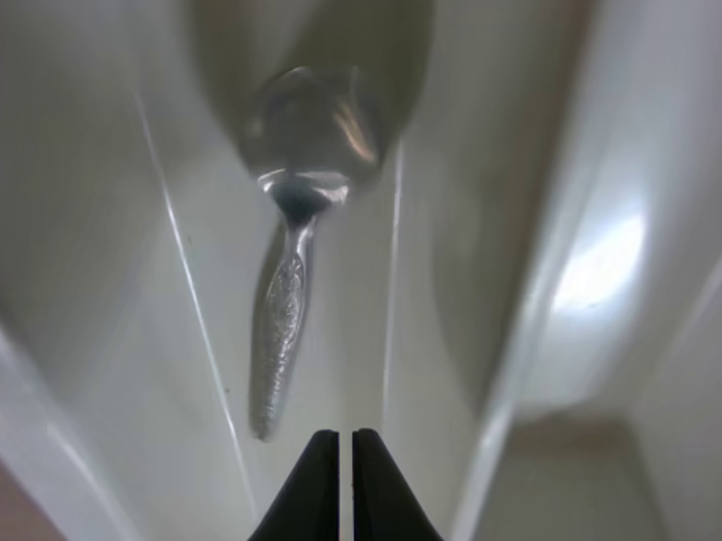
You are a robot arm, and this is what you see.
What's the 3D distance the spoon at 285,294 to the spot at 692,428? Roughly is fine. 118 mm
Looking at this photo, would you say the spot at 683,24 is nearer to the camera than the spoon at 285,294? Yes
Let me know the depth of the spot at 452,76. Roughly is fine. 98 mm
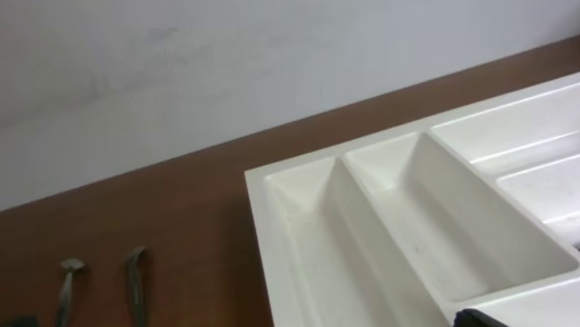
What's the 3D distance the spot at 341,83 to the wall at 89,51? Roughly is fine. 348 mm
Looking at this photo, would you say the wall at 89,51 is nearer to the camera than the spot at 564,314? No
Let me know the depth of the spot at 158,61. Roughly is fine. 575 mm
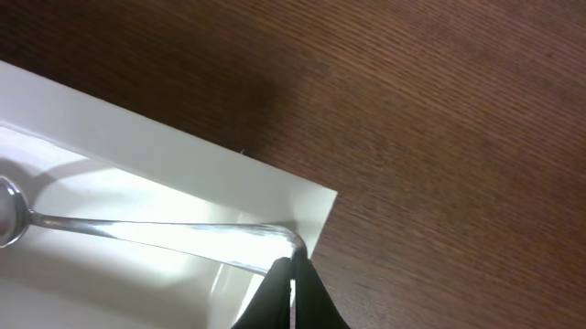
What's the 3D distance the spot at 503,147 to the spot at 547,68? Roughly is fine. 50 mm
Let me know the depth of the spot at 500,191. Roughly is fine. 168 mm
